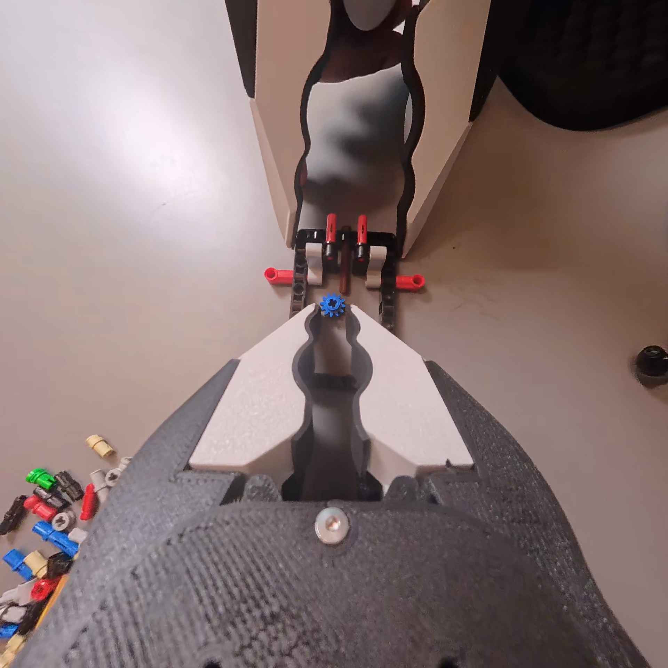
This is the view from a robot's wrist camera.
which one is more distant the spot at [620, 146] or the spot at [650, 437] The spot at [620, 146] is the more distant one.
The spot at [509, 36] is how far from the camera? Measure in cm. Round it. It's roughly 10 centimetres from the lens.
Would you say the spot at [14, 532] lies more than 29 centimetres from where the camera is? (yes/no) No
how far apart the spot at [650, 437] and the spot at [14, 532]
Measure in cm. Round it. I'd say 32 centimetres.
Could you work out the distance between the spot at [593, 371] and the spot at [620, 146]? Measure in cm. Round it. Approximately 15 centimetres.
